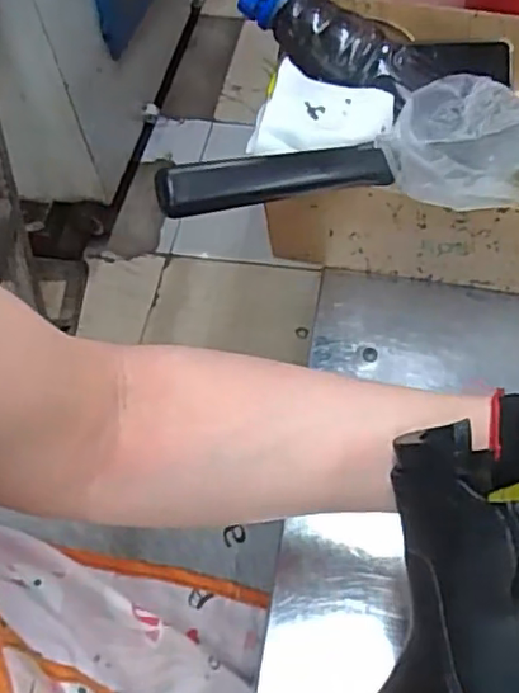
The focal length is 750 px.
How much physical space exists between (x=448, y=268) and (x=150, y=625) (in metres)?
0.303

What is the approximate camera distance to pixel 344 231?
525mm

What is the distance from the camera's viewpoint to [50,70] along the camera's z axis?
46.29 inches

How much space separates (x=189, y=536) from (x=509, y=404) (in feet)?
0.804

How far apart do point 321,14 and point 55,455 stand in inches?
14.21

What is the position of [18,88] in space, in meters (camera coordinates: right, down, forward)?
(-0.381, -0.415, 1.209)

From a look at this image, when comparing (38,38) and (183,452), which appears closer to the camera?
(183,452)

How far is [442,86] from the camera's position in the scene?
1.458ft

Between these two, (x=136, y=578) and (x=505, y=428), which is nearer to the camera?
(x=505, y=428)

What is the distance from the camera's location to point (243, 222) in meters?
1.423

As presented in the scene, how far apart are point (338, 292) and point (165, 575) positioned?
0.760 ft

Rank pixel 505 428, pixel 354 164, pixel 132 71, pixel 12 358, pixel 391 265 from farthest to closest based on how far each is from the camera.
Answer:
pixel 132 71 > pixel 391 265 > pixel 354 164 > pixel 505 428 > pixel 12 358

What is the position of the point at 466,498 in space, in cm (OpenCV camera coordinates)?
(8.0, 5.8, 28.7)

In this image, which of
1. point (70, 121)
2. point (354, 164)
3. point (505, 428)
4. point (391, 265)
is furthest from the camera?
point (70, 121)

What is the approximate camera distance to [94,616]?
1.468 feet

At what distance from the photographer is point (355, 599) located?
0.459 meters

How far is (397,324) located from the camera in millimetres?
543

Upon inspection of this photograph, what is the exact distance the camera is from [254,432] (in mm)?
333

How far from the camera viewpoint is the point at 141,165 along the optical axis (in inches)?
64.43

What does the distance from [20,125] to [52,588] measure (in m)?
1.008

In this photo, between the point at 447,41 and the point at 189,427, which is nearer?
the point at 189,427

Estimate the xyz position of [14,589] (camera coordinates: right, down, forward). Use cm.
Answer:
(-11.9, 11.8, 40.4)

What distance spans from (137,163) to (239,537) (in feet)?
3.945
